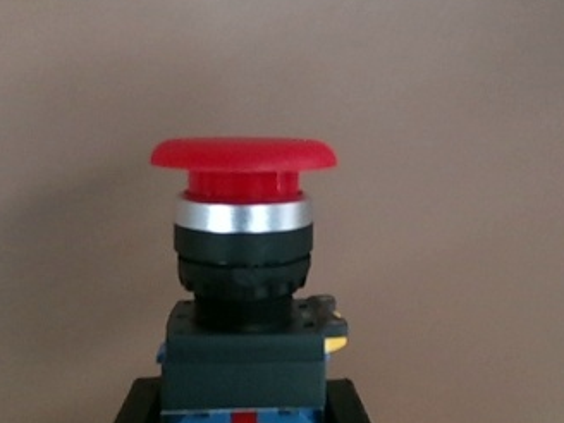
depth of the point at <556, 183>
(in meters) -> 0.407 metres.
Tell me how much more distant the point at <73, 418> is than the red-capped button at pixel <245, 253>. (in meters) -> 0.281 metres.
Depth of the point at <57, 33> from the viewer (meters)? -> 0.352 metres.
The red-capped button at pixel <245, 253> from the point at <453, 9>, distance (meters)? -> 0.284 metres.
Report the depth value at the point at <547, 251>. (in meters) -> 0.419 metres.
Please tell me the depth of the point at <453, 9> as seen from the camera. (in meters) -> 0.369 metres.
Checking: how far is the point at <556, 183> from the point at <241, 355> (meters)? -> 0.325 metres.
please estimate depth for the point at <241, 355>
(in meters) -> 0.137 metres.
